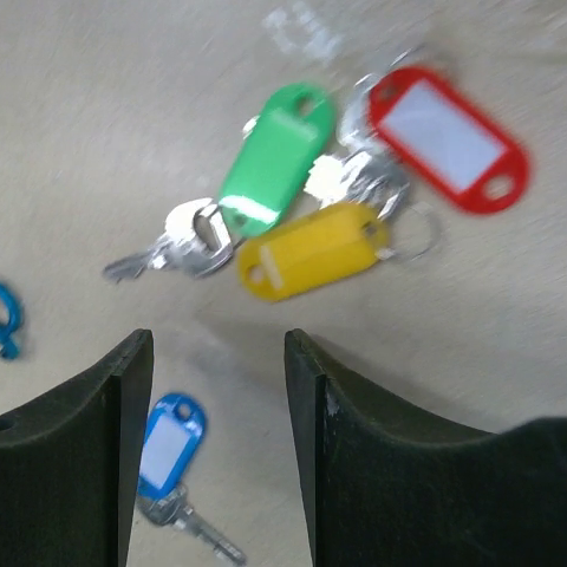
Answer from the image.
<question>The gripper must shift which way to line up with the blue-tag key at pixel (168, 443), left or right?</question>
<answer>left</answer>
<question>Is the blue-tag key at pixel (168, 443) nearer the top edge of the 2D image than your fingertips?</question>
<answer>no</answer>
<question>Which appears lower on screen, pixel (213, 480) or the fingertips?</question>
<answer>pixel (213, 480)</answer>
